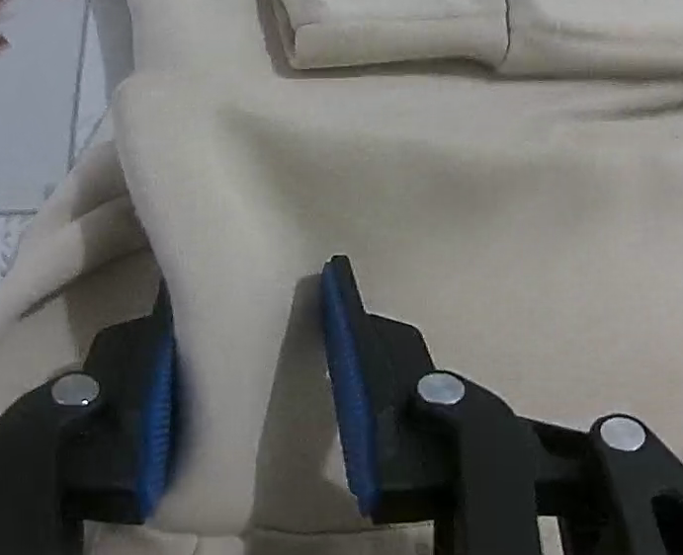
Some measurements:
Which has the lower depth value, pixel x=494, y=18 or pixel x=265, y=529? pixel x=265, y=529
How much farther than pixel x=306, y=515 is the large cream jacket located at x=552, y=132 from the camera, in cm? 4.0 cm
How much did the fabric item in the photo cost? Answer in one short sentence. I can't tell its price from the photo.
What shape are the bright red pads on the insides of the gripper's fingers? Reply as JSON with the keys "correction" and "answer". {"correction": "The pads are blue, not bright red.", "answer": "long and narrow"}
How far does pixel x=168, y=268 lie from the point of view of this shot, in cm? 10.5 cm
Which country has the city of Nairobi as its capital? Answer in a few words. Kenya
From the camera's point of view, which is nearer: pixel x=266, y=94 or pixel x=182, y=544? pixel x=182, y=544
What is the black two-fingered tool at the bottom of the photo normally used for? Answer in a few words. gripping and picking up things
